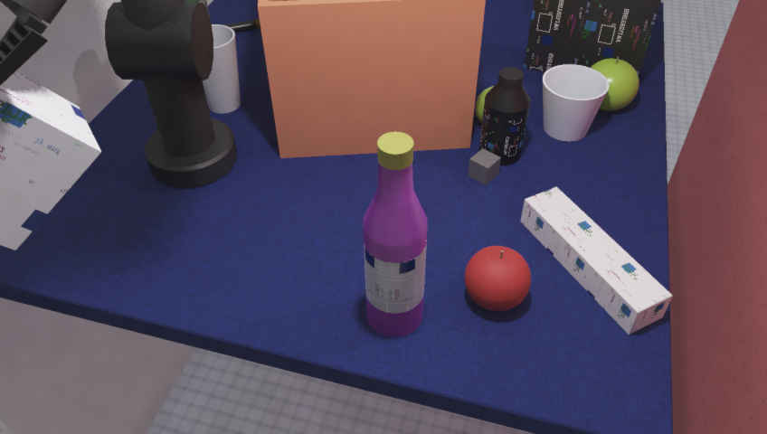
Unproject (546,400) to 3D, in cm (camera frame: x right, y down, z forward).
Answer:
(15.6, 17.6, 63.4)

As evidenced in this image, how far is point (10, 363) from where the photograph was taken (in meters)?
1.03

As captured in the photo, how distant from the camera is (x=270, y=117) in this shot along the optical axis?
0.97 metres

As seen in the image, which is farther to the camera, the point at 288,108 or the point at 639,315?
the point at 288,108

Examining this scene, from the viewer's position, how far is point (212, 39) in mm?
806

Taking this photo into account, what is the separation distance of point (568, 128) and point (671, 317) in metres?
0.52

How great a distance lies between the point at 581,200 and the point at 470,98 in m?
0.19

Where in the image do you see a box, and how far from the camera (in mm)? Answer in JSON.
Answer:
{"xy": [595, 260], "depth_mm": 710}

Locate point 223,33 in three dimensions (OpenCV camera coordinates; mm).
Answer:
(-227, -261, 940)

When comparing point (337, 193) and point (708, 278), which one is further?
point (708, 278)

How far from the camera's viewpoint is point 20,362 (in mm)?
1050

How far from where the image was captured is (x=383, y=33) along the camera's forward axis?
30.76 inches

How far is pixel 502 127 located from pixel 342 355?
361mm

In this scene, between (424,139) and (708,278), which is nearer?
(424,139)

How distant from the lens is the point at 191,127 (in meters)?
0.82

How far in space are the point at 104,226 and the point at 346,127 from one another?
32.6 cm

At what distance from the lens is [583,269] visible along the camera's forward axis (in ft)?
2.36

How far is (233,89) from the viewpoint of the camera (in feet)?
3.14
